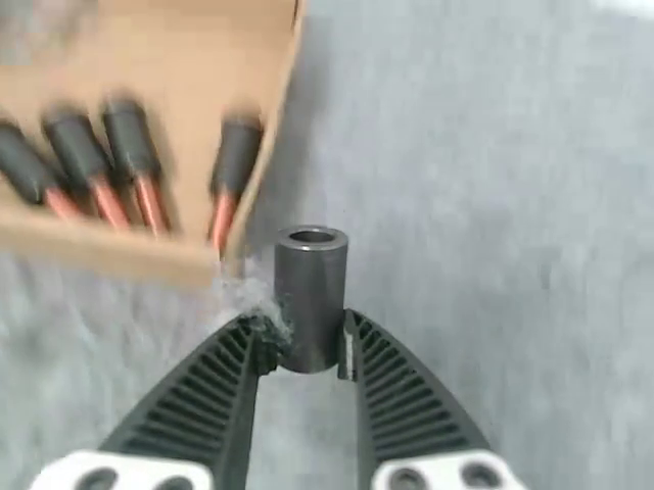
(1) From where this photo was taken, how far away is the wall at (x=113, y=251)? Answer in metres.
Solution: 0.167 m
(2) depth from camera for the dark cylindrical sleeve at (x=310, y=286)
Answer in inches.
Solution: 4.4 in
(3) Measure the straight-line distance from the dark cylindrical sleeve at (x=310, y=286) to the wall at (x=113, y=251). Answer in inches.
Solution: 3.6 in
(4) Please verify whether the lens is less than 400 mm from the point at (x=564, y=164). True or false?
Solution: true
